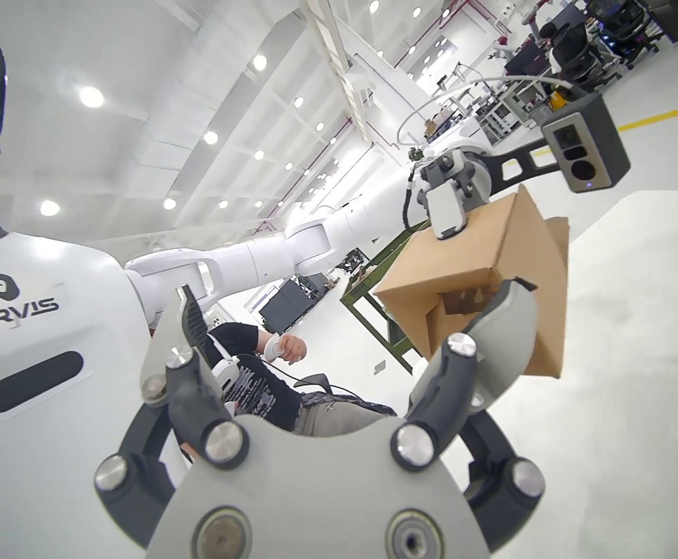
Prompt: How much is the distance from the surface at (435, 52) to the surface at (91, 349)?
Response: 8.17 meters.

Prompt: What's the camera's distance to the surface at (241, 38)?
Response: 3.60 meters.

Prompt: I want the depth gap: how far behind the surface at (91, 349) is the surface at (293, 407)?
Response: 0.64 meters.

Prompt: Distance of the surface at (435, 52) from camera < 10 meters? Yes or no?
Response: Yes.

Prompt: Range to the surface at (336, 48)?
Response: 4.71 meters.

Prompt: What is the true 3D distance from the surface at (241, 38) to the surface at (390, 149)?
Response: 3.60 meters.

Prompt: Estimate depth: the surface at (390, 149).
Response: 5.84 meters.

Prompt: I'm checking: the surface at (465, 215) further than 0.4 meters from the camera? Yes or no?
Response: No.

